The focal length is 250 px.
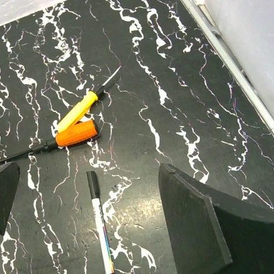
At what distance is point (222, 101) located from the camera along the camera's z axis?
391 millimetres

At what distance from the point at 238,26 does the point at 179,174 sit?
0.38 metres

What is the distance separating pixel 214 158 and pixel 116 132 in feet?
0.47

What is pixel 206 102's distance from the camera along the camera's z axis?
1.283ft

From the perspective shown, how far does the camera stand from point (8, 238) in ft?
1.05

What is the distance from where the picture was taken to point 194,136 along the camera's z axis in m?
0.37

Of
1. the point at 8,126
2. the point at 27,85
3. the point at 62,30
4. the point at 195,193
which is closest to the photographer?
the point at 195,193

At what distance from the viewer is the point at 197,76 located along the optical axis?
411 mm

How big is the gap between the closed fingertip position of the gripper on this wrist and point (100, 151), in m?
0.22

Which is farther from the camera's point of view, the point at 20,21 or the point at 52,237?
the point at 20,21

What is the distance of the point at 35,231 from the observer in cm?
32.2

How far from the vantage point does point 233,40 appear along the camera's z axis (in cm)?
43.8

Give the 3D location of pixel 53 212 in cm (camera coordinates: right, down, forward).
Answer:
(-11.6, 10.6, 33.2)

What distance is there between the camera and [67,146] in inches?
14.64

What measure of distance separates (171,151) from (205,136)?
0.05 m

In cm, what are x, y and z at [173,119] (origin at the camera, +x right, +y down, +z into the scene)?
(5.2, -2.6, 38.2)

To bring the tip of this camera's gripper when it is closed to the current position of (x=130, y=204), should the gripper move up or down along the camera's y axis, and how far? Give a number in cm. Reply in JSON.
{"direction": "down", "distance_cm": 7.1}

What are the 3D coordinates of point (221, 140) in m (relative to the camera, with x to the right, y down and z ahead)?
(0.116, 0.005, 0.366)

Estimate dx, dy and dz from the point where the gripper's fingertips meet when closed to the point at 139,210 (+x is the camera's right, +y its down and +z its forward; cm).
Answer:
(3.3, 7.9, 18.5)

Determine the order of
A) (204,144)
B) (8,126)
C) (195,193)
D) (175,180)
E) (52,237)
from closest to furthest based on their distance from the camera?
(195,193) < (175,180) < (52,237) < (204,144) < (8,126)

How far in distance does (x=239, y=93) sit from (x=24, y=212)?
0.36 metres

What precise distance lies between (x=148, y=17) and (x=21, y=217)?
410 millimetres

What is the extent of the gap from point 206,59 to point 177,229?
36.1 cm

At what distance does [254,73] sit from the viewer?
413 millimetres

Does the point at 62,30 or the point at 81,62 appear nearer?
the point at 81,62

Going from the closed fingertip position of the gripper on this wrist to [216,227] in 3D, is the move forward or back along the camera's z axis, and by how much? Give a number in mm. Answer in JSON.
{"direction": "back", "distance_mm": 63}
